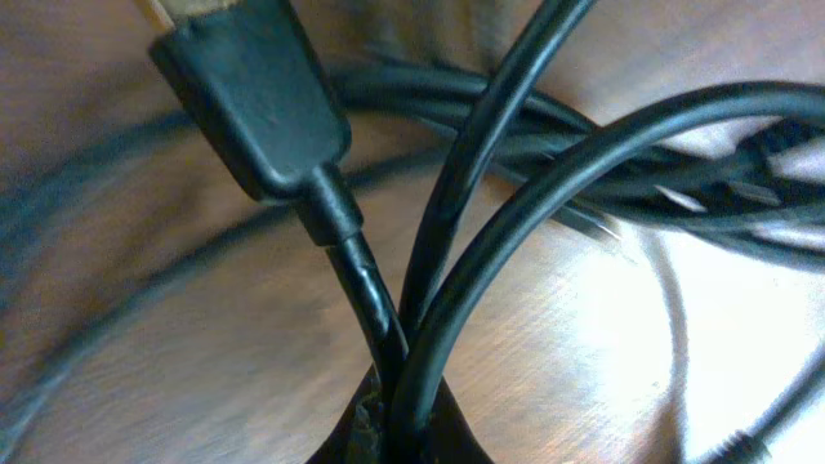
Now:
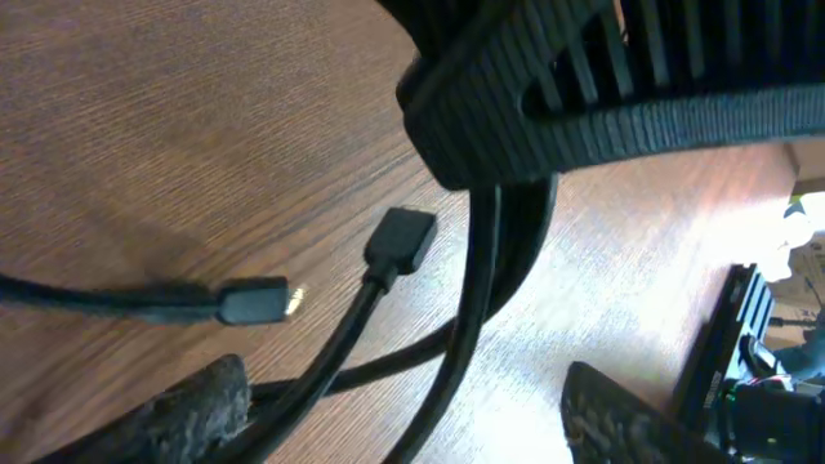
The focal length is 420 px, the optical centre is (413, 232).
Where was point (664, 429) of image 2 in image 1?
on the gripper
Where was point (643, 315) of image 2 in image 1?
out of view
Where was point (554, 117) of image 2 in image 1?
moved
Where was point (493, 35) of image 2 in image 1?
moved
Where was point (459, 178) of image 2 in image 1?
moved
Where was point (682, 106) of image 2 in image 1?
moved
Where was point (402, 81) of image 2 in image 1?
moved
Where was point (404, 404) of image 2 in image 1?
[769, 361]
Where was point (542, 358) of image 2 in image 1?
out of view
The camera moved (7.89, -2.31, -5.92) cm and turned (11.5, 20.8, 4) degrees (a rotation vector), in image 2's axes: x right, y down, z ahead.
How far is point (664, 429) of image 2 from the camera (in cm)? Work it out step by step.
In image 1: it moves with the camera, so can't triangulate
Depth by eye ≈ 6.4 cm
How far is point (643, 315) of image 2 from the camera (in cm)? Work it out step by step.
In image 1: out of view, so can't triangulate
Depth by eye ≈ 37.8 cm
